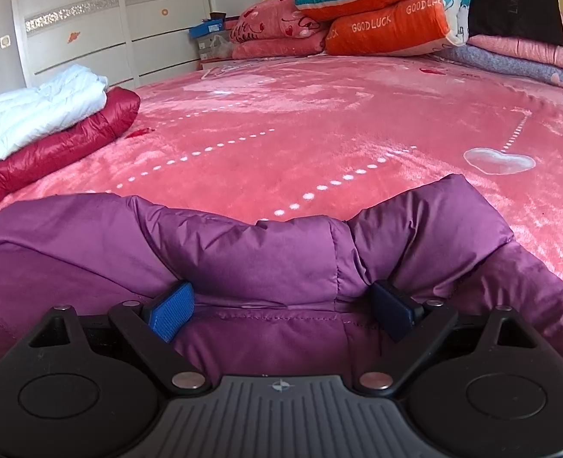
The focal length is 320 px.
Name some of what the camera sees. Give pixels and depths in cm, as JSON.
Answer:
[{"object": "pink bedspread", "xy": [345, 131], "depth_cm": 37.3}]

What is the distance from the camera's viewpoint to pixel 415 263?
0.432 ft

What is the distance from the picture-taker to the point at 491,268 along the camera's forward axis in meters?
0.115

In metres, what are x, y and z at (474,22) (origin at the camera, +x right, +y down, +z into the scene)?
(0.631, -0.666, 0.737)

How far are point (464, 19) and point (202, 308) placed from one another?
3.663 feet

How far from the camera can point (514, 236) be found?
175mm

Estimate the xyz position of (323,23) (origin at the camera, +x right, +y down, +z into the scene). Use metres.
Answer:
(0.171, -0.851, 1.128)

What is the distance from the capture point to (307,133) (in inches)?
14.86

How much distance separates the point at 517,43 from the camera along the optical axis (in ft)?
2.159

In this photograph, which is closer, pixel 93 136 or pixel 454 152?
pixel 454 152

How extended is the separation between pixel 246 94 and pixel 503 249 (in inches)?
23.18

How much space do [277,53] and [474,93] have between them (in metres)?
1.004

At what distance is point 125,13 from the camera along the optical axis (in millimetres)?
1724

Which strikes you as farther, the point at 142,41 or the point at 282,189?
the point at 142,41

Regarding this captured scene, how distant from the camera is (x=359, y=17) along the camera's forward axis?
938 mm

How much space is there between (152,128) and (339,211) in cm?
39.0

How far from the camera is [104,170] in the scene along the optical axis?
1.157 ft

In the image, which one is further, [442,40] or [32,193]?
[442,40]
